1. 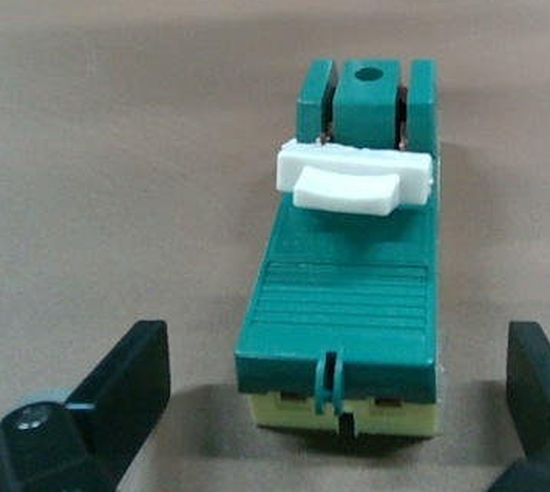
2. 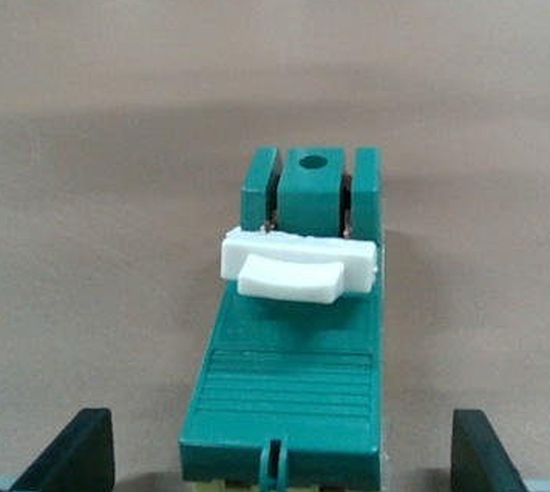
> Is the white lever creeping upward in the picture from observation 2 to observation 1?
yes
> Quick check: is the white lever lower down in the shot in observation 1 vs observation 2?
no
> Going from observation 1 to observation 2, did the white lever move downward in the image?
yes
